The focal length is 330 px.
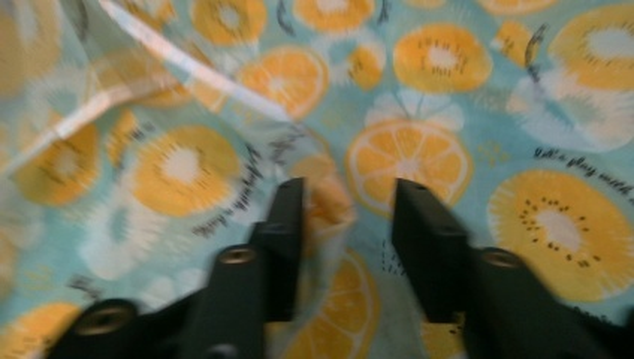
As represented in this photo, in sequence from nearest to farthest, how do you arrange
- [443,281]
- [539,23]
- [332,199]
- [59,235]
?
[443,281] → [332,199] → [59,235] → [539,23]

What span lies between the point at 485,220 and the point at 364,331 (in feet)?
0.167

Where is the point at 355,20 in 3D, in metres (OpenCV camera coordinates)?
(0.021, -0.088, 0.179)

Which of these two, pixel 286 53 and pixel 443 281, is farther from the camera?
pixel 286 53

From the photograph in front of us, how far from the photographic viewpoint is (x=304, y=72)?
167 mm

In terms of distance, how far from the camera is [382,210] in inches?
4.36

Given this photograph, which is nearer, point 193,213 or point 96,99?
point 193,213

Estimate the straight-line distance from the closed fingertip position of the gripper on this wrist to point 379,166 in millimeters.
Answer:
30

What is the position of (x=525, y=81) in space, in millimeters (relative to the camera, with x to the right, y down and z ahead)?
(93, -44, 144)

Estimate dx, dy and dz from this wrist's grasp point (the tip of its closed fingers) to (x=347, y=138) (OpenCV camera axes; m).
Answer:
(0.005, -0.024, 0.031)

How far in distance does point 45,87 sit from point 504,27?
21.5cm

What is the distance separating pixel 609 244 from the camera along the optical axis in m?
0.109

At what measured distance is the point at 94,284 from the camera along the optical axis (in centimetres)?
10.4

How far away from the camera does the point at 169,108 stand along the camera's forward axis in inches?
5.77

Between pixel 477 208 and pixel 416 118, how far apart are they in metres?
0.051

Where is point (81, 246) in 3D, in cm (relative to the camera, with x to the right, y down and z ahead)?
(-8.5, 2.4, 11.7)

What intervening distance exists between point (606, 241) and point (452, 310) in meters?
0.082

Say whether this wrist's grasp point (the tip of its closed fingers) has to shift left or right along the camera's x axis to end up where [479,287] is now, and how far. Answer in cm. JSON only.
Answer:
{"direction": "right", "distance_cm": 2.1}

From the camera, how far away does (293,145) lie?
4.58 inches

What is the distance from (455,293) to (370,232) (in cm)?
3.9

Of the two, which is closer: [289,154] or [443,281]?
[443,281]

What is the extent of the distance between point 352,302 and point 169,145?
0.319 ft

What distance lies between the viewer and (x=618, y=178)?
117 millimetres

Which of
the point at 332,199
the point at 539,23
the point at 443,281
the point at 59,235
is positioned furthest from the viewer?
the point at 539,23

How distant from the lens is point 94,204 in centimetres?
12.5

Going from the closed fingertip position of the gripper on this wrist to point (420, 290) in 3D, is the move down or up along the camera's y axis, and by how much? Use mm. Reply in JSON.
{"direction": "down", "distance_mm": 19}

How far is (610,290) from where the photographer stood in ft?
0.328
